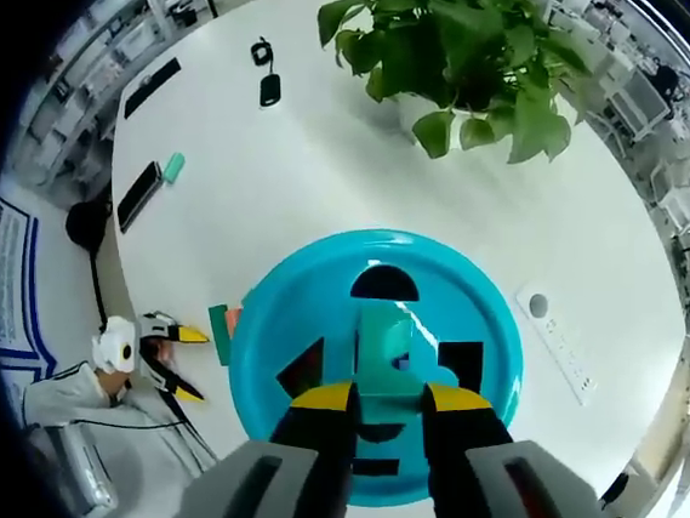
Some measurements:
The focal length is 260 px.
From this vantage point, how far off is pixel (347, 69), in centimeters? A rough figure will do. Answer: 45 centimeters
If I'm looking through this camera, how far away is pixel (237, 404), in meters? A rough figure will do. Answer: 0.13 meters
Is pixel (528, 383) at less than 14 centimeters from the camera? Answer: no
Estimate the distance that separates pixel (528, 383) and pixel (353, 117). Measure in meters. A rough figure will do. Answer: 0.54 meters
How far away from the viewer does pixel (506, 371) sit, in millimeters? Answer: 129 millimeters
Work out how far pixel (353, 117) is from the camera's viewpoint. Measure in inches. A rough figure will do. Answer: 16 inches
